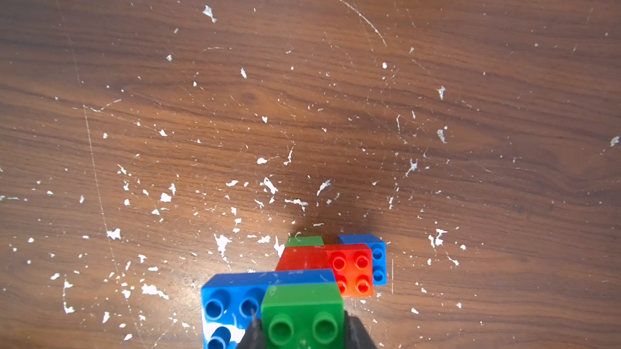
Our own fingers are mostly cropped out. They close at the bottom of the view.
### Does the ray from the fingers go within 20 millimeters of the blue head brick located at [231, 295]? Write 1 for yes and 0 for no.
0

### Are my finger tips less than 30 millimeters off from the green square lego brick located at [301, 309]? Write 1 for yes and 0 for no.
1

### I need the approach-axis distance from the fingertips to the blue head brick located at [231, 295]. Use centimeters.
1.6 centimeters

